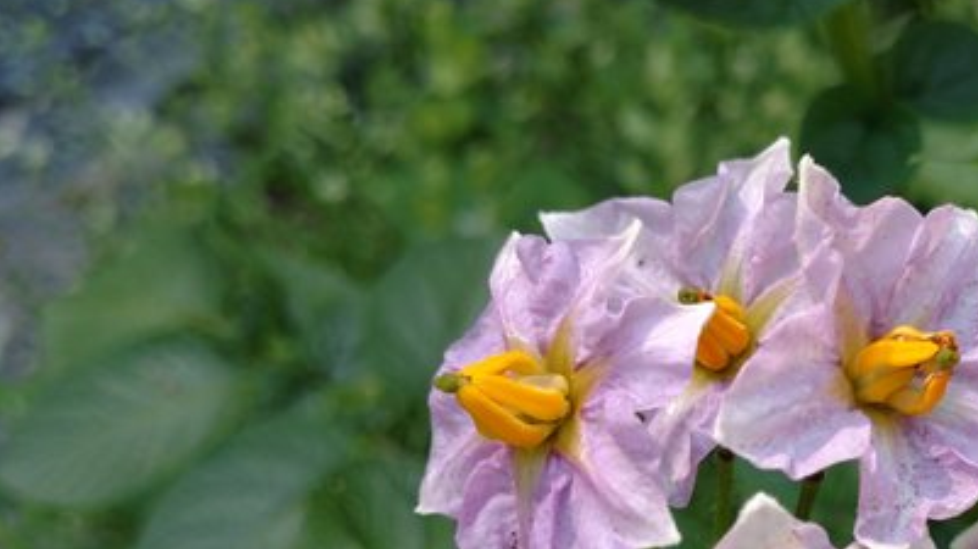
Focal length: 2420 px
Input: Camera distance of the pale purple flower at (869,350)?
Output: Around 9.3 inches
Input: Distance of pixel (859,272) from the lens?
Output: Around 9.4 inches
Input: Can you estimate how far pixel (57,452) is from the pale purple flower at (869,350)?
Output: Around 7.0 inches
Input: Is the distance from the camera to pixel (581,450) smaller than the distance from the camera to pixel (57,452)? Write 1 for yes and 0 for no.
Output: 1
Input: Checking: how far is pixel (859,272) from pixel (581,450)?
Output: Around 1.3 inches
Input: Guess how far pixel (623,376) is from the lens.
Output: Around 9.3 inches
